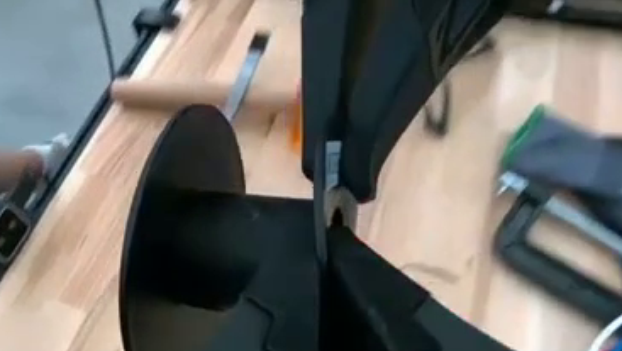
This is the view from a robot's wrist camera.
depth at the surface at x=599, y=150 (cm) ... 52.8
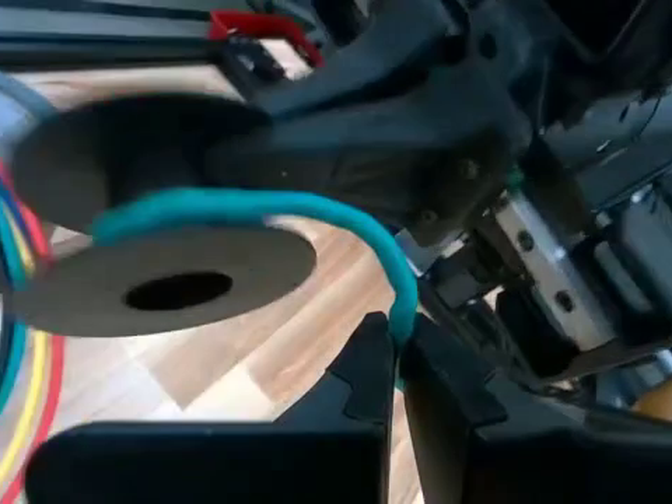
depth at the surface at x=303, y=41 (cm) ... 253.3
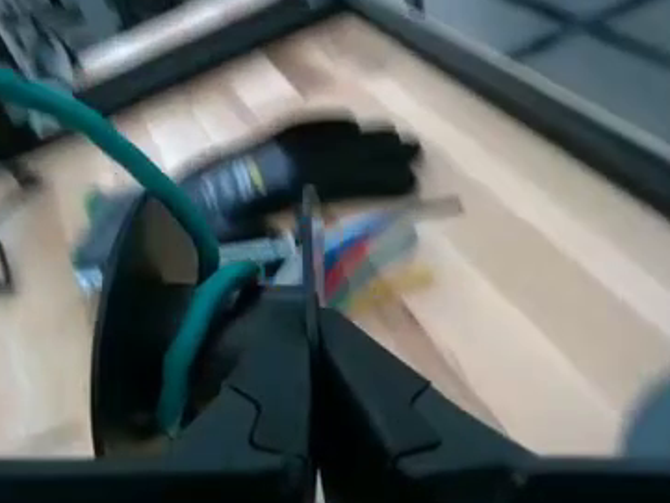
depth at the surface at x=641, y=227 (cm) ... 34.3
